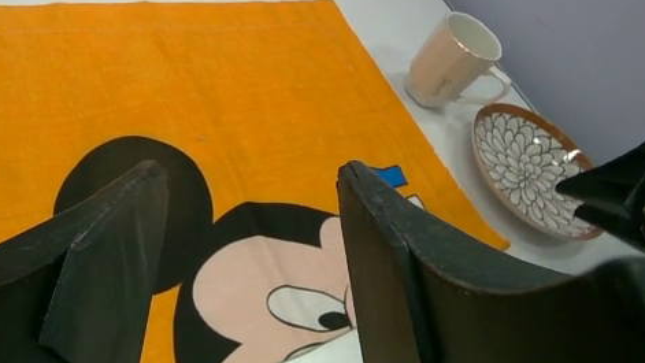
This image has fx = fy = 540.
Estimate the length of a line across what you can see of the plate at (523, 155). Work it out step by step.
Real size ~ 20.2 cm
Edges: (478, 113), (599, 234)
Apparent size = sqrt((599 - 478)**2 + (234 - 113)**2) = 171 px
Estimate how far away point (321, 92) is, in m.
0.646
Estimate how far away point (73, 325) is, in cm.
8.1
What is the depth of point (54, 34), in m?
0.543
